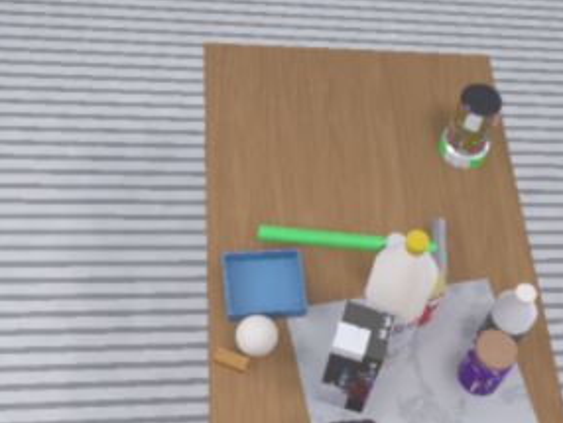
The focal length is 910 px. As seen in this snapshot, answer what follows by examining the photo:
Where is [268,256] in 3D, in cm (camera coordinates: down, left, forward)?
(7.3, 1.9, 147.7)

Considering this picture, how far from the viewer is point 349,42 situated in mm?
2901

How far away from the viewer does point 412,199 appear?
1.579 metres

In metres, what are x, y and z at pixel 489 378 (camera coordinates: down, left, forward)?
(0.249, -0.309, 1.317)

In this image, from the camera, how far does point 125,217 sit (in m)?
2.478

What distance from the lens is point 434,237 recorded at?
1512 mm

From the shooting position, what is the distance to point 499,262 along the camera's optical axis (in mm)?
1521

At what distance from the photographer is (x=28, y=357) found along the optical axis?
2240mm

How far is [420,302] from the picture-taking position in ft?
4.005

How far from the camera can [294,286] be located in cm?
146.1

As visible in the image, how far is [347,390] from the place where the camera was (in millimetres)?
1296

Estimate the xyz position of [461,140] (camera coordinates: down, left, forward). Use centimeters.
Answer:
(-12.5, -31.6, 157.5)
